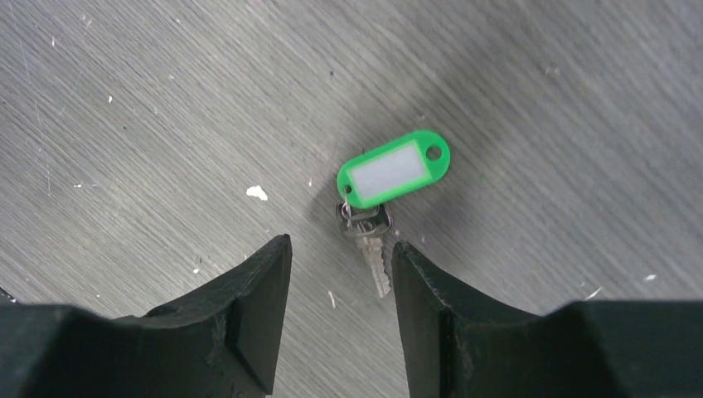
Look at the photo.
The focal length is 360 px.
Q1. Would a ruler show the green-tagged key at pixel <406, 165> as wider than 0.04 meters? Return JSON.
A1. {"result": false}

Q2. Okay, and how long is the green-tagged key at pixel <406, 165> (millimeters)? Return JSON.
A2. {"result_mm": 49}

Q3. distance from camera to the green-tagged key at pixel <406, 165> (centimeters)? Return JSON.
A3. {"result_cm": 14.6}

